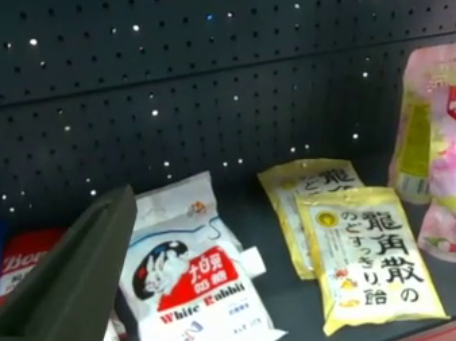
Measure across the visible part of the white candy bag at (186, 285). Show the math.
Physical span ≈ 12.1 cm
Edges: (132, 311), (241, 259)
Apparent span = √((241 - 132)² + (311 - 259)²) = 121 px
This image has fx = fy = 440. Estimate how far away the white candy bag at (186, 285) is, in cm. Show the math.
Depth = focal length · physical span / apparent span = 440 · 12.1 / 121 = 44.0 cm
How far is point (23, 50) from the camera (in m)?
0.435
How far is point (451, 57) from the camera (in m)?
0.480
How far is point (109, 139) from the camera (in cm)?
52.3
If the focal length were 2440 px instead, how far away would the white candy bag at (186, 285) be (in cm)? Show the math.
Depth = focal length · physical span / apparent span = 2440 · 12.1 / 121 = 244.0 cm
